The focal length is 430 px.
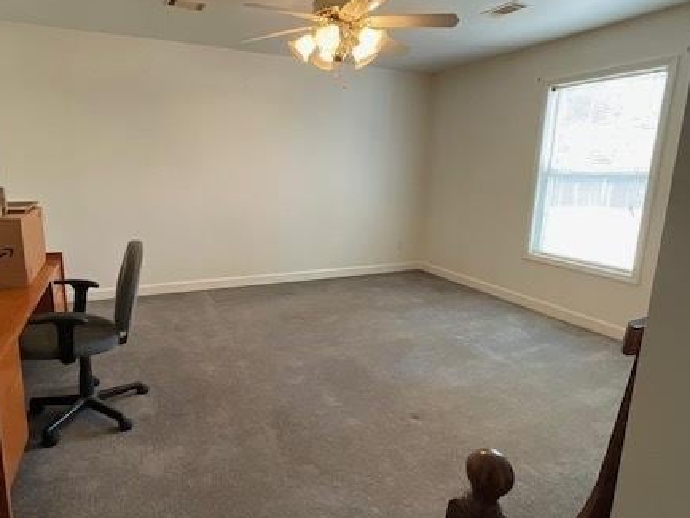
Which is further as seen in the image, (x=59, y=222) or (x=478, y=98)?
(x=478, y=98)

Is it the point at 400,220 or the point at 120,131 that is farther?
the point at 400,220

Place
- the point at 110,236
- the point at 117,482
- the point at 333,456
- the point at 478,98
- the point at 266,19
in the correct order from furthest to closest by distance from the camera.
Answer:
the point at 478,98 → the point at 110,236 → the point at 266,19 → the point at 333,456 → the point at 117,482

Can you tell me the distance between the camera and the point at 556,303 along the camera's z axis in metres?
4.38

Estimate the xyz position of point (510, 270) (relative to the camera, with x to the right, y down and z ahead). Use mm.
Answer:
(1706, 102, 4788)

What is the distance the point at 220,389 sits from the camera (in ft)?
8.59

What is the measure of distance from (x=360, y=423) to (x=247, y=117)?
3.30 meters

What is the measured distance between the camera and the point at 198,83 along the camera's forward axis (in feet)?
13.3

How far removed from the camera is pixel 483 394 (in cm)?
284

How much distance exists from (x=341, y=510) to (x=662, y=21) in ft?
13.0

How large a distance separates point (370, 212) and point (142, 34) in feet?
10.4

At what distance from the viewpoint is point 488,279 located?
16.6ft

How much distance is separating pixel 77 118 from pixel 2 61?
0.69 metres

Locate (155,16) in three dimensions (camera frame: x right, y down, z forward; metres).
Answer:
(-1.52, -1.93, 3.16)

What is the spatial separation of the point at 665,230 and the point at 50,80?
4386 mm

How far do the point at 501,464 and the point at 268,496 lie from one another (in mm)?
1404

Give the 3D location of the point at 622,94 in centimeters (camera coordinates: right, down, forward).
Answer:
(223, -136, 378)

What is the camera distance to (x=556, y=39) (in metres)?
4.06

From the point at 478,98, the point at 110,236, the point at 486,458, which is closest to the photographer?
the point at 486,458

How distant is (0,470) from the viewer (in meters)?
1.30

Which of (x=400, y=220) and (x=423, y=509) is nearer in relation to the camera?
(x=423, y=509)

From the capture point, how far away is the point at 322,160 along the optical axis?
4933 millimetres

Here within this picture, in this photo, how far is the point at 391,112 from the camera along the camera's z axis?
5281mm
